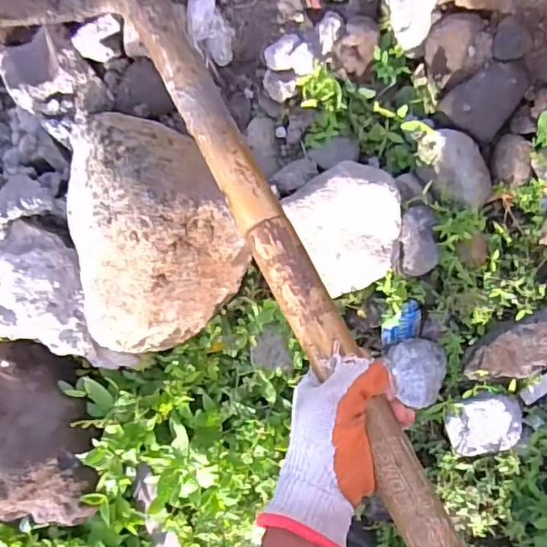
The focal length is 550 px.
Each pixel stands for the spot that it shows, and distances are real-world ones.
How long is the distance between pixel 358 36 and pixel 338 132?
13.4 centimetres

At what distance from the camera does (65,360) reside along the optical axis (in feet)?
3.165

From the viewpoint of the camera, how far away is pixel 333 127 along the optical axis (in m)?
0.917

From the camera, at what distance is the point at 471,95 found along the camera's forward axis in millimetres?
819

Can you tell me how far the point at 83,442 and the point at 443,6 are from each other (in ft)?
2.759

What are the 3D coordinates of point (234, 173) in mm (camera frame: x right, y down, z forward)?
(-25, -68, 434)

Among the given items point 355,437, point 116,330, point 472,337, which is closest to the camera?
point 355,437

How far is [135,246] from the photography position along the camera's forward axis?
0.769 m

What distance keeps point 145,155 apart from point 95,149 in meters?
0.097

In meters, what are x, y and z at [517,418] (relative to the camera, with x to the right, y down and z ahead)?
(0.410, 0.244, 0.853)

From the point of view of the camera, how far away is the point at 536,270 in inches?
33.92

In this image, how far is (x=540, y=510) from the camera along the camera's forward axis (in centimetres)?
78.8

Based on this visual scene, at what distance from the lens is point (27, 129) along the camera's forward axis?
3.370 ft

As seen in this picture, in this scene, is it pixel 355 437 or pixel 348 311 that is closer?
pixel 355 437

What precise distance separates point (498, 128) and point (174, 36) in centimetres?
56.3

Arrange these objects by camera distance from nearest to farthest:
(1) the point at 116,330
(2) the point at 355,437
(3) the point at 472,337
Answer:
1. (2) the point at 355,437
2. (1) the point at 116,330
3. (3) the point at 472,337

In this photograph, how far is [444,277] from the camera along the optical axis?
905mm

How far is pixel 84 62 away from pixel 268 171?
0.317 metres

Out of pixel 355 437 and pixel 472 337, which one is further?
pixel 472 337

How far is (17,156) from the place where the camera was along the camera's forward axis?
3.282 feet

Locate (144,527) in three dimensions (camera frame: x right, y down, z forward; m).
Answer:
(-0.228, 0.461, 0.963)

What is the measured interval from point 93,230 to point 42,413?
30.7 centimetres
